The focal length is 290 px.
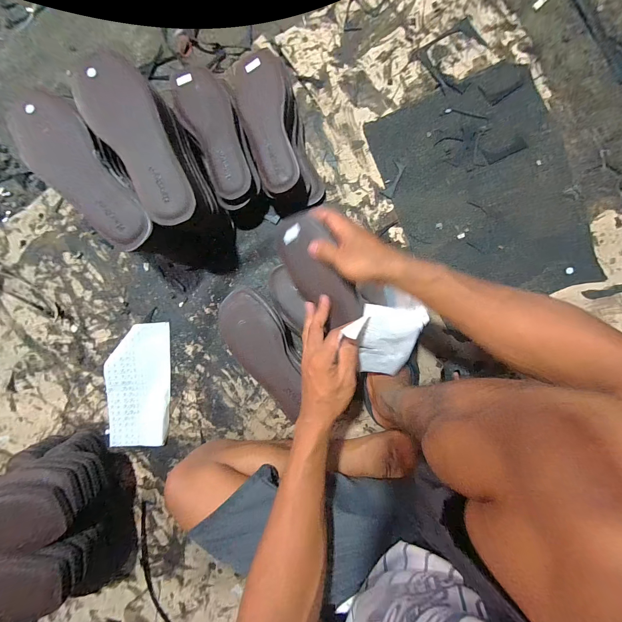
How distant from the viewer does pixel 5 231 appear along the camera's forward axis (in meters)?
0.583

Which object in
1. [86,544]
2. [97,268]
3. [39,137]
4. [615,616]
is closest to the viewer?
[615,616]

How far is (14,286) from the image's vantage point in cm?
57.6

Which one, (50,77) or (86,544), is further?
(50,77)

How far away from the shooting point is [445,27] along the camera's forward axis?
0.507 meters

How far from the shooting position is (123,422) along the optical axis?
557mm

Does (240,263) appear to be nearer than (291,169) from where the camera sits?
No

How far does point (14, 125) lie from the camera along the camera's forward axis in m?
0.398

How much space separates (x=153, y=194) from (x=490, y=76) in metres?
0.588

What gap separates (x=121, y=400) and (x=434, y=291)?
23.05 inches

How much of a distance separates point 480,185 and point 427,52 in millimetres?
251

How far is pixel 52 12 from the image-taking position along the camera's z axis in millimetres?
570

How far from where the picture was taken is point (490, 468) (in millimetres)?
183

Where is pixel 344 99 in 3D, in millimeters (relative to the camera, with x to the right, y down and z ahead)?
(61, -388, 530)

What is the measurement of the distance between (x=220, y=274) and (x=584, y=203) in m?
0.650

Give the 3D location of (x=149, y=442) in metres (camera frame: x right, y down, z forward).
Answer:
(-0.314, 0.257, 0.561)

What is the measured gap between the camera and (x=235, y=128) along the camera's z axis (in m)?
0.475

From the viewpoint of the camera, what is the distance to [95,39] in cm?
57.4

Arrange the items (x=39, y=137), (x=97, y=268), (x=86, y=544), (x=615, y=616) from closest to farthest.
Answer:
(x=615, y=616)
(x=39, y=137)
(x=86, y=544)
(x=97, y=268)

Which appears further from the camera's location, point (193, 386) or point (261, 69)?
point (193, 386)

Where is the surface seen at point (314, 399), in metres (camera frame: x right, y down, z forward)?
(0.005, 0.112, 0.367)

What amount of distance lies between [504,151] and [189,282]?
618mm

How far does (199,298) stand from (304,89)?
0.440 meters
